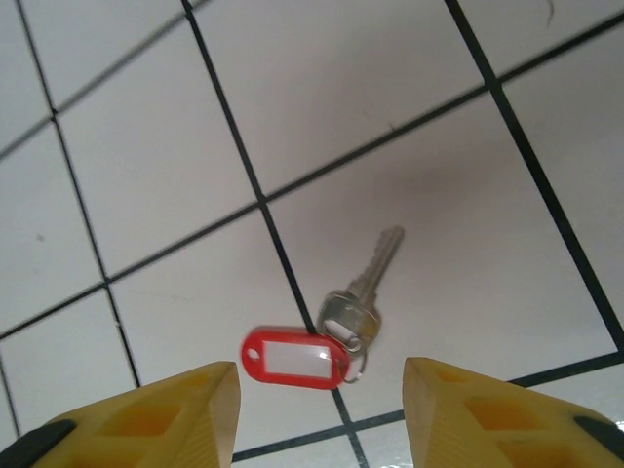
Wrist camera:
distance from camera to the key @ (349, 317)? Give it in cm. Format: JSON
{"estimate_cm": 15.2}
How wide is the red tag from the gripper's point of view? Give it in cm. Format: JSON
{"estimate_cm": 2.4}
